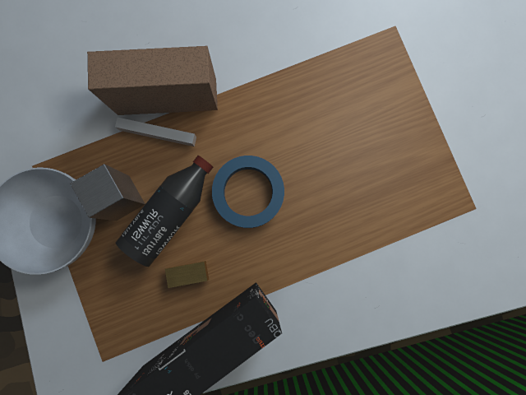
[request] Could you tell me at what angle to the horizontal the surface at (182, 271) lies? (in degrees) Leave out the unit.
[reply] 0
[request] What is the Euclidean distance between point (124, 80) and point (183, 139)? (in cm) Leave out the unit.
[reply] 13.4
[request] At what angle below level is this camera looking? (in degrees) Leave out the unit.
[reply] 85
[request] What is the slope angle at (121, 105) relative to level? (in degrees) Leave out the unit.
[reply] 90
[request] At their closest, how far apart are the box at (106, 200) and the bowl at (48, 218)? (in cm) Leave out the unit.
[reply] 0.4
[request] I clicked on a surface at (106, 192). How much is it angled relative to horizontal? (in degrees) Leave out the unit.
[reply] 0
